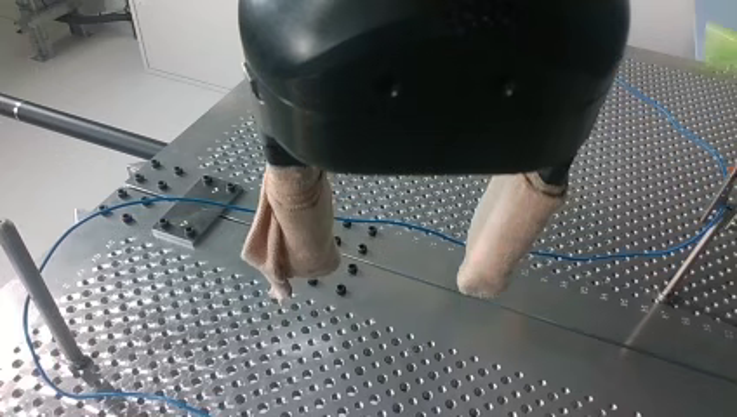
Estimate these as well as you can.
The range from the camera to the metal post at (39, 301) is 377 millimeters.
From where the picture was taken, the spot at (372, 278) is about 529 millimeters away.
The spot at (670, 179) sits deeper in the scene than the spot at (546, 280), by 149 millimeters.
